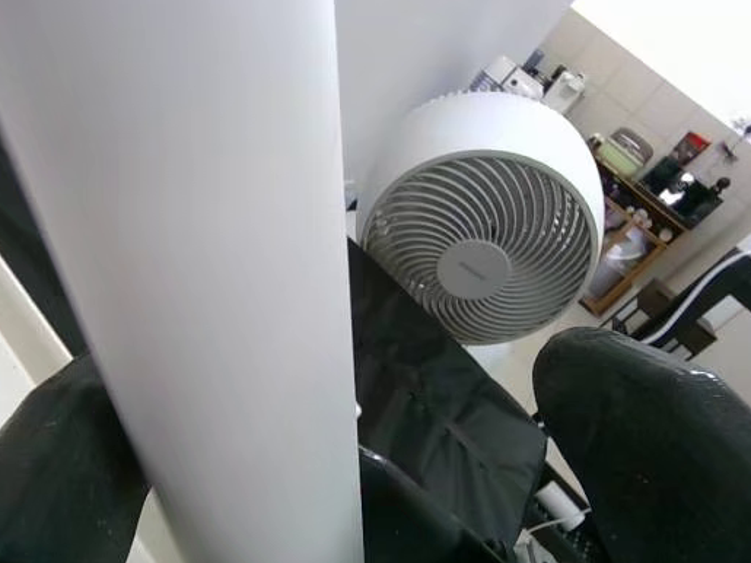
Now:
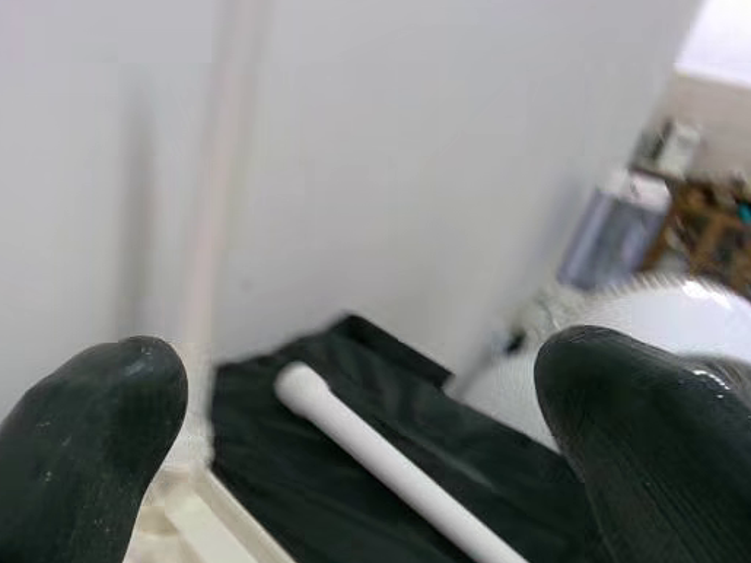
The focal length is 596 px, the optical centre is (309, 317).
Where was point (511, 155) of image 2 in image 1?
out of view
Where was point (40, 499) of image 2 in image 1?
on the gripper
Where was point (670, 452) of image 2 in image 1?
on the gripper
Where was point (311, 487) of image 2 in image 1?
out of view
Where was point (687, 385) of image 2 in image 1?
on the gripper
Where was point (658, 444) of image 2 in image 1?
on the gripper
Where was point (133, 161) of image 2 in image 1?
out of view
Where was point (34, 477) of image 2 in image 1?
on the gripper
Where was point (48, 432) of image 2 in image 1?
on the gripper
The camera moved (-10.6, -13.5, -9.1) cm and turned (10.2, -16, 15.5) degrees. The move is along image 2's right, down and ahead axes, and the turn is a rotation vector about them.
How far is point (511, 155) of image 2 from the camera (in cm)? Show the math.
Same point in image 1: out of view, so can't triangulate
Estimated depth ~ 83.4 cm
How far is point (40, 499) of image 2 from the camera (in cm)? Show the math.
Same point in image 1: it moves with the camera, so can't triangulate
Estimated depth ~ 6.0 cm
